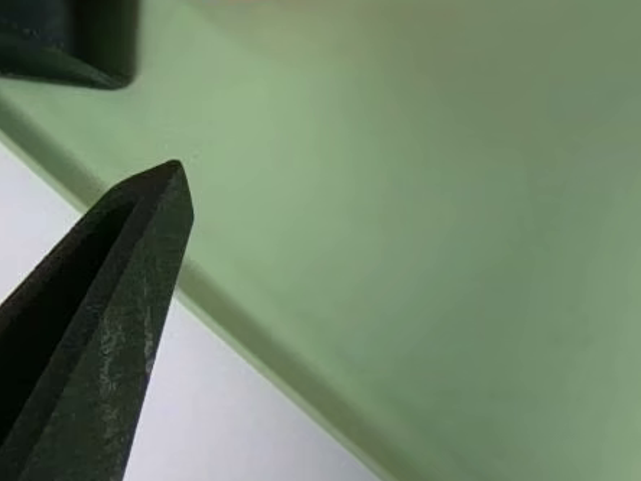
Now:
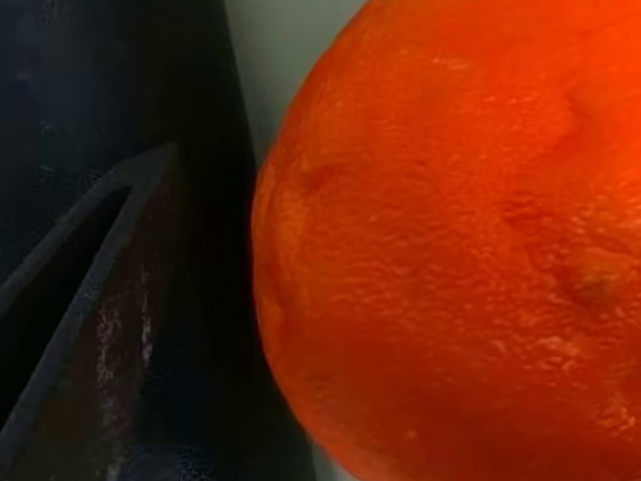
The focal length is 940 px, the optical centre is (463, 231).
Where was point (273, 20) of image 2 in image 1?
out of view
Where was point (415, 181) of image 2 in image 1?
out of view
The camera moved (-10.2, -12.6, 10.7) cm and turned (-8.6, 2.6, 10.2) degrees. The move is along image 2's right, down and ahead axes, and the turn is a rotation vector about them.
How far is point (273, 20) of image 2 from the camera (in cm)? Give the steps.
Match in image 1: out of view, so can't triangulate
Depth ≈ 15.7 cm
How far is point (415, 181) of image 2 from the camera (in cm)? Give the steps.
Match in image 1: out of view, so can't triangulate
Depth ≈ 8.9 cm
